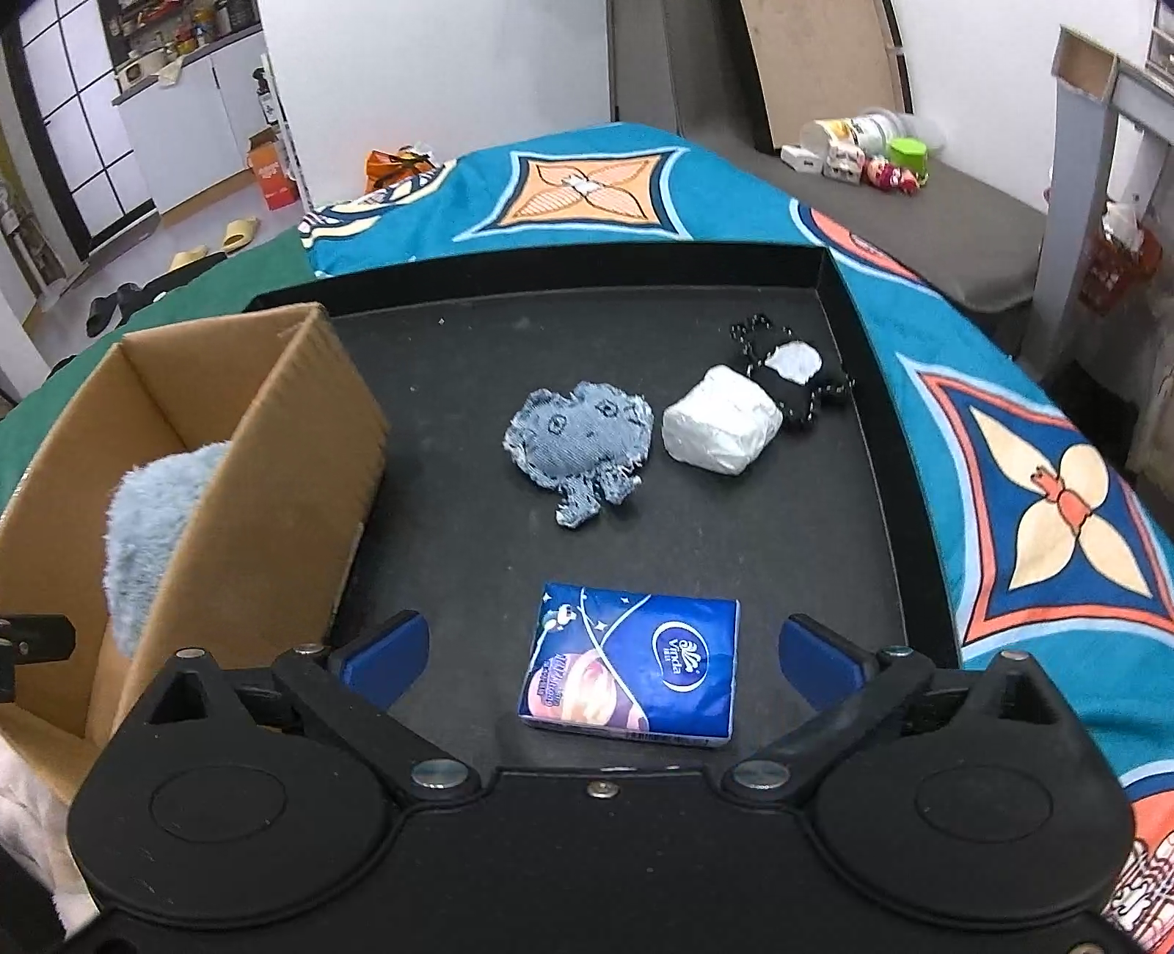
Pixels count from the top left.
If you stood where the camera is, facing the same way, which way, right or left, would you turn your head to look straight at the black-and-white plush?
A. right
B. left
A.
To push the black-and-white plush off the farther of the photo's left and right edges, which side of it do I poke, left or right?
A. left
B. right
B.
Would the blue tissue pack need a longer hook than the black-and-white plush to pull it in to the camera?
A. no
B. yes
A.
